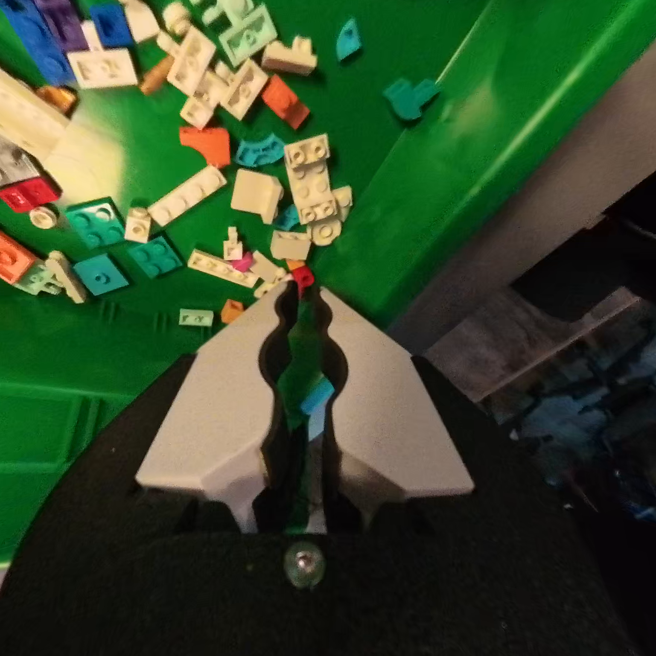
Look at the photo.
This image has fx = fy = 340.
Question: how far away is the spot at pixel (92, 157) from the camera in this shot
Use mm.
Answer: 113 mm

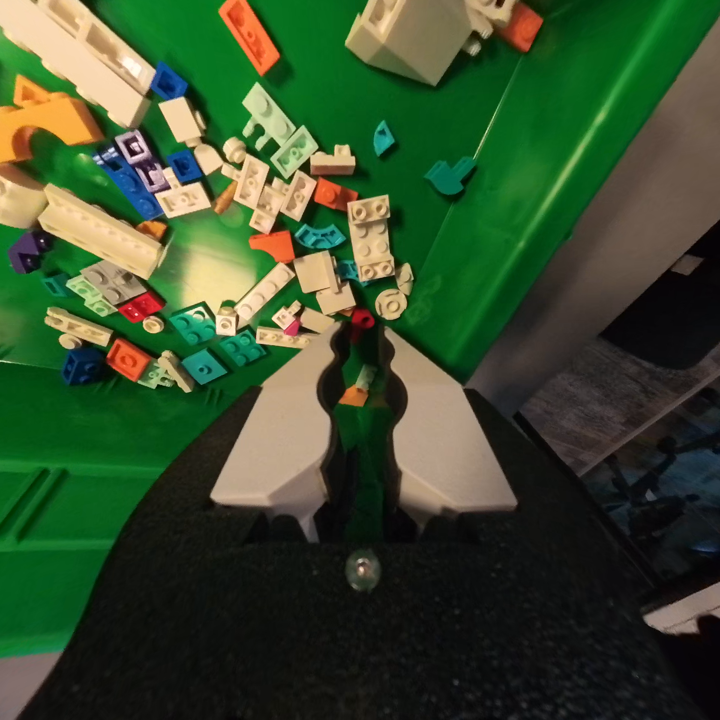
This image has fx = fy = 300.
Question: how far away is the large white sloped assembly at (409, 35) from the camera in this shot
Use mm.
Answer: 90 mm

